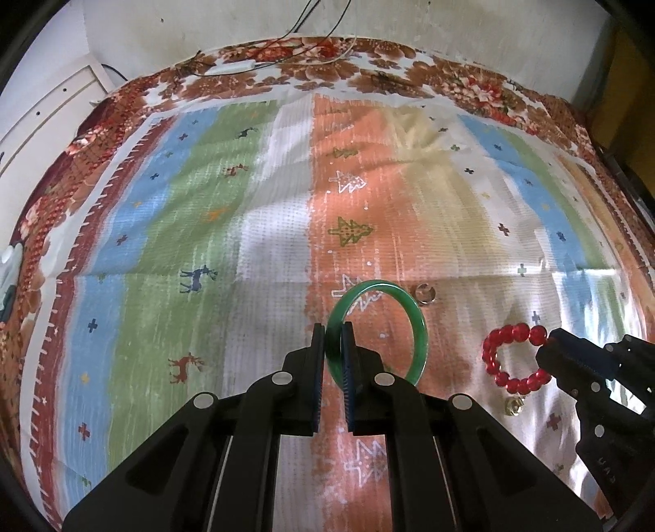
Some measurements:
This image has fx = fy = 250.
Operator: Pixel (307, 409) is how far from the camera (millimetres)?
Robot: 68mm
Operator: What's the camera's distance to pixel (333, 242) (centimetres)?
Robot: 23.4cm
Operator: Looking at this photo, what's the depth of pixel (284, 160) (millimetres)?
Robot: 297mm
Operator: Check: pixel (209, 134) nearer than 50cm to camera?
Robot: yes
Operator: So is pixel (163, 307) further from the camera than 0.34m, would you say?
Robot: no
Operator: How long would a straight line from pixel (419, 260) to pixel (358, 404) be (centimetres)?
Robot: 18.1cm
